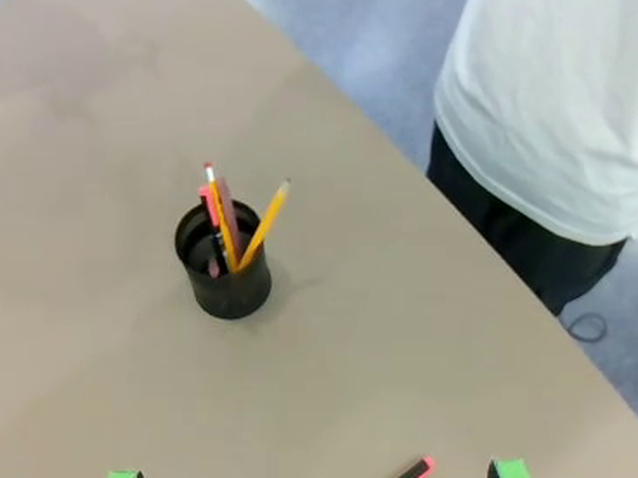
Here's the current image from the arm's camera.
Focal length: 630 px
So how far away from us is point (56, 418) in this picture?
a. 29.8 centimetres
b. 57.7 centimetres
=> b.
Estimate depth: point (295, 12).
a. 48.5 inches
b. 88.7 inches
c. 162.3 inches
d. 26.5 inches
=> b.
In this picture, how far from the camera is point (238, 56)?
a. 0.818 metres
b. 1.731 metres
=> a.
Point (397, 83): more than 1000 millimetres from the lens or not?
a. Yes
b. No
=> a.
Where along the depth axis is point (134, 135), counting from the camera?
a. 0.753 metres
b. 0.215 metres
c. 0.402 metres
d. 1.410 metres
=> a.
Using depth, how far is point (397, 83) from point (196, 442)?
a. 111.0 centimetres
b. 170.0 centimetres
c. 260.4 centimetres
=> b.
